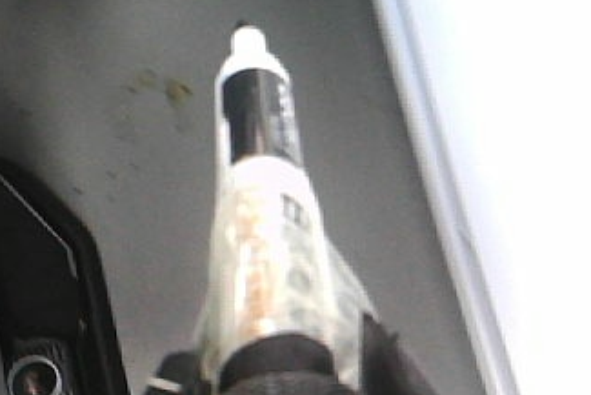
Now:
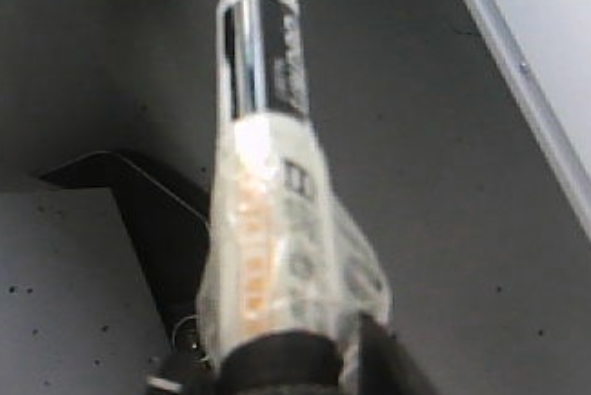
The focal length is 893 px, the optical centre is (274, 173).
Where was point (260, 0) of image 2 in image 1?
moved
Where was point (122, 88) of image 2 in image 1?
[9, 88]
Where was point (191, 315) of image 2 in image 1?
[38, 353]
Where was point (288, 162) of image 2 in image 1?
moved
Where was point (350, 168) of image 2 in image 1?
hidden
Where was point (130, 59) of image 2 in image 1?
[23, 59]
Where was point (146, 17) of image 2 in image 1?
[50, 18]
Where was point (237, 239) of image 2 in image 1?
moved
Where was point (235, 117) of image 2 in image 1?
moved
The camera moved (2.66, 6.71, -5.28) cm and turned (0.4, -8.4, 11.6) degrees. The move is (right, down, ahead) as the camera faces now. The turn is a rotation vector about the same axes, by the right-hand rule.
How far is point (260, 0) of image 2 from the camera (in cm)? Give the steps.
Match in image 1: it moved, so can't triangulate
Depth ≈ 15.0 cm
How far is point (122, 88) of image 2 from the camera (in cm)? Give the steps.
Match in image 1: (9, 88)
Lens distortion: small
Corrected for the turn = (9, 88) rotated by (-0.4, 8.4, -11.6) degrees = (135, 137)
Shift in y = 137 - 88 = 49 px
Pixels from centre = 137 - 173 = -36 px
Depth = (focal length * move down - pixels from centre * move ahead) / shift = (893 * 6.71 - (-36) * (-5.28)) / 49 = (5992.03 - 190.08) / 49 = 5801.95 / 49 = 118.4 cm
